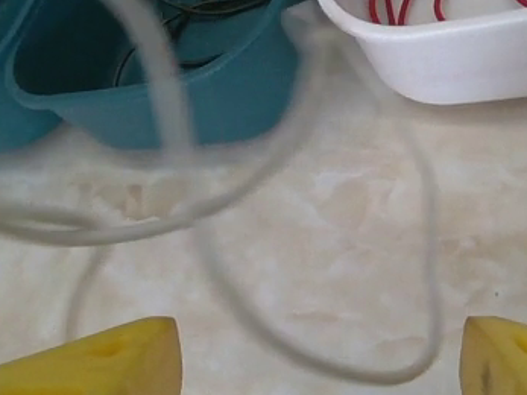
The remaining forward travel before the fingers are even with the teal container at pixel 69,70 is 0.25 meters.
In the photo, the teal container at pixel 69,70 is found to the left of the gripper.
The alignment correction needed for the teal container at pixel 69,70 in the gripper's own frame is 0.14 meters to the left and 0.05 meters down.
